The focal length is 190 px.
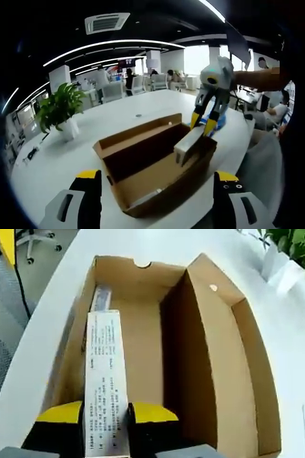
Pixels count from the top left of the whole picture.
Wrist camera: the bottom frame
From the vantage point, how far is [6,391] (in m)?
0.208

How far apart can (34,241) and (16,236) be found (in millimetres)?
238

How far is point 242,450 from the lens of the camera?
0.197 m

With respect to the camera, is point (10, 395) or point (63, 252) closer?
point (10, 395)

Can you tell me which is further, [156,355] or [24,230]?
[24,230]

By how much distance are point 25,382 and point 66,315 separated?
0.136 metres

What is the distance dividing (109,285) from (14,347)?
226 millimetres

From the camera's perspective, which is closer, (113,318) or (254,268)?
(113,318)

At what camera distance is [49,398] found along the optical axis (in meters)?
0.225

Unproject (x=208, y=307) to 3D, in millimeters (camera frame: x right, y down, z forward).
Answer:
(87, -51, 280)

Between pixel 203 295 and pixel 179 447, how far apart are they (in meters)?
0.254

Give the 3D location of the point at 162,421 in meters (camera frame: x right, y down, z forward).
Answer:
(0.007, 0.041, 0.095)

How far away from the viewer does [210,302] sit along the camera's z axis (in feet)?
0.977

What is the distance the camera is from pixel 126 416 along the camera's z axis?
0.114 meters

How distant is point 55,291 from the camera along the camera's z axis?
1.069 ft

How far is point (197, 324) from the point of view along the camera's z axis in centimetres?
24.9

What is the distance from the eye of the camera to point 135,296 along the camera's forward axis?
342mm
